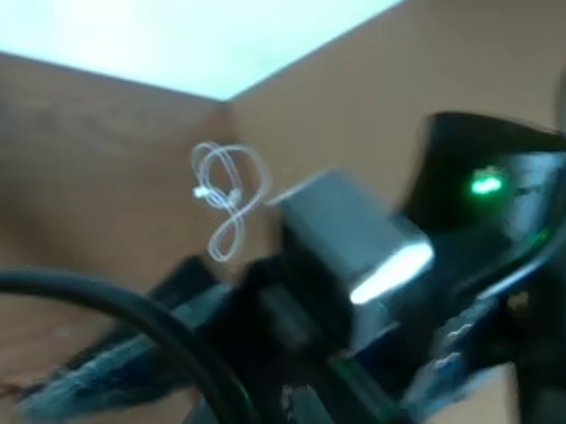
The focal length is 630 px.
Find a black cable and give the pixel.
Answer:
(196,357)

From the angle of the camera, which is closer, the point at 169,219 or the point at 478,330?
the point at 478,330

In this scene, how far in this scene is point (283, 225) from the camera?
0.637ft

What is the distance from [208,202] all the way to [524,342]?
2.282ft

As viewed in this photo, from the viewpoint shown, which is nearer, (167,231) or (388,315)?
(388,315)

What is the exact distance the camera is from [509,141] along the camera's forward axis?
0.256 meters

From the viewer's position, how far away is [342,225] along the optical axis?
18.1cm

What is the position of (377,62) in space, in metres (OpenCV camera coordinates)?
(0.146, -0.235, 0.984)

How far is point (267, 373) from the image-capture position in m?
0.235

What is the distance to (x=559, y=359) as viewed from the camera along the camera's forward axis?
256 millimetres

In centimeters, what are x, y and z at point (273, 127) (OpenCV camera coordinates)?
(-1.8, -14.5, 106.8)

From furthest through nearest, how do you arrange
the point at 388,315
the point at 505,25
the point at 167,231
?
the point at 505,25
the point at 167,231
the point at 388,315

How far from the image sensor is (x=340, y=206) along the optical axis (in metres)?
0.185

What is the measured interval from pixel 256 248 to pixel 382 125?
279mm

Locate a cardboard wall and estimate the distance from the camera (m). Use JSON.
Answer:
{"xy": [542, 29], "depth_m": 0.883}

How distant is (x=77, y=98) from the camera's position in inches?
29.39

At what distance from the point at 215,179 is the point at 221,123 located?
137 millimetres

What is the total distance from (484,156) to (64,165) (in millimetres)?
543

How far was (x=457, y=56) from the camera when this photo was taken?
931 mm
